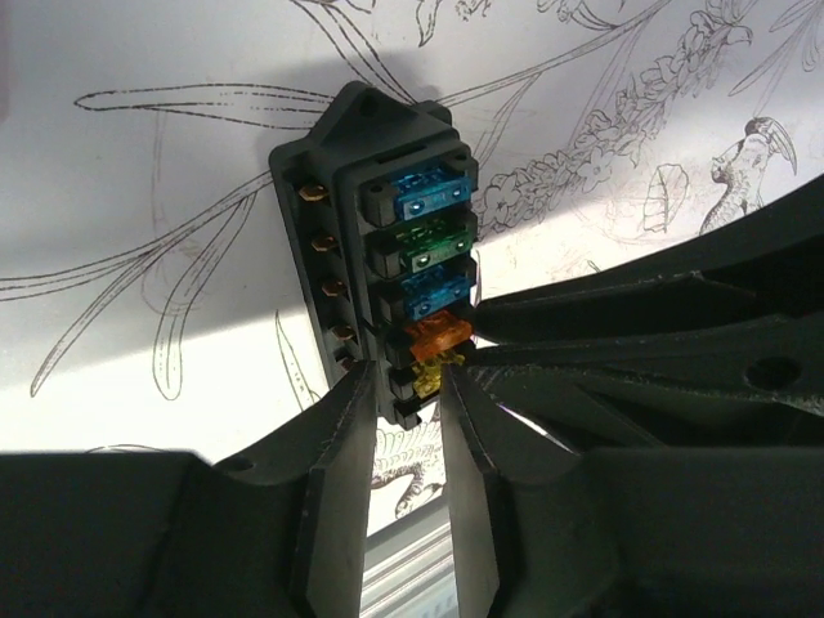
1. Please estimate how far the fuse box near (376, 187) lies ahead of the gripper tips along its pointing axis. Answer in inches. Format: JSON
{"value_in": 0.5}
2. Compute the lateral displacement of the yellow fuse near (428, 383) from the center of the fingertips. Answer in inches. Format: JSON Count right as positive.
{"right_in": 0.4}
